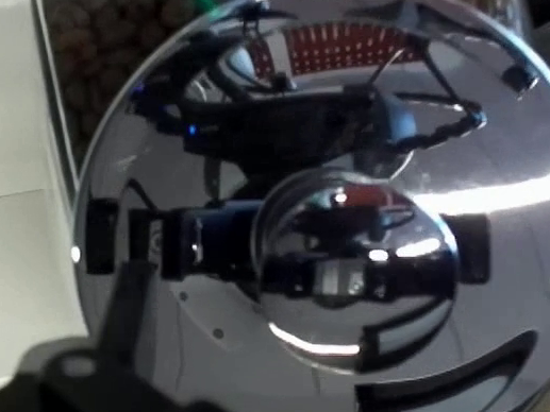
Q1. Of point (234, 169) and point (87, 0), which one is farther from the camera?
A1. point (87, 0)

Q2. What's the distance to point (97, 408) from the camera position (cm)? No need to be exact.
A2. 10

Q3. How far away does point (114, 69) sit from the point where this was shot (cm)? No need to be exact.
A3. 20

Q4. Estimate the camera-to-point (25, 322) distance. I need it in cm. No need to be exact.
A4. 37

